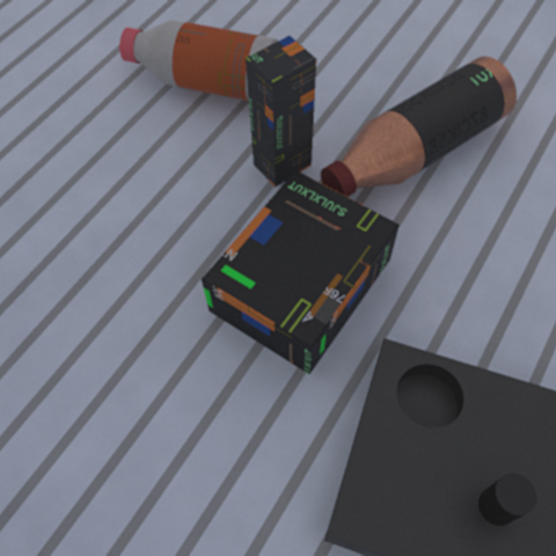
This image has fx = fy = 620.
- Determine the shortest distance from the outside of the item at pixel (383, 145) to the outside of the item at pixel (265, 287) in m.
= 0.013
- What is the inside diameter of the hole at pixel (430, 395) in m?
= 0.045
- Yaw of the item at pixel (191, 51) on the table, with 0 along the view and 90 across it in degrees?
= 73
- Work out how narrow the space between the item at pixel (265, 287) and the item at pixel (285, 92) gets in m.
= 0.027
